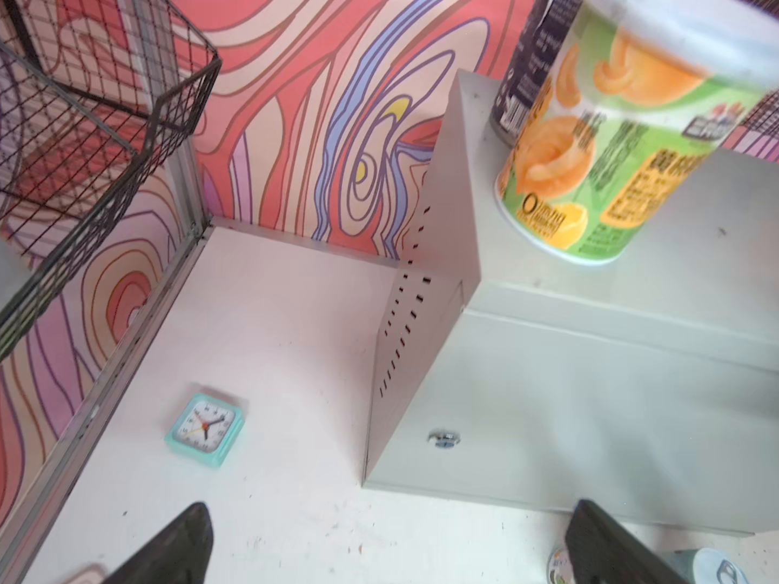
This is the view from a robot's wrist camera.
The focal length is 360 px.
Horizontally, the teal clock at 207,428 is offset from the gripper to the left.
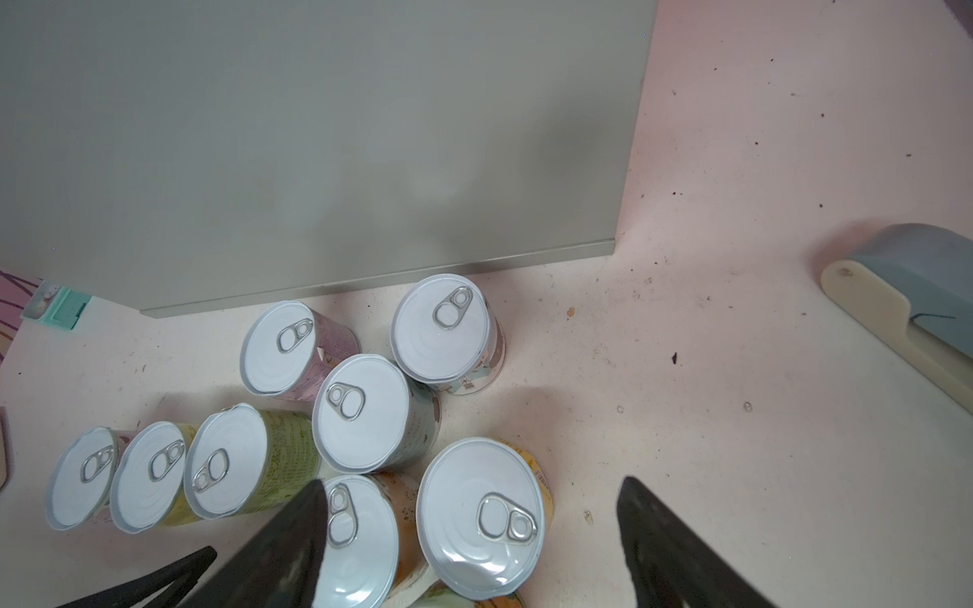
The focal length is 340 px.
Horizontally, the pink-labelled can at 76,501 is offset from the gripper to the left.
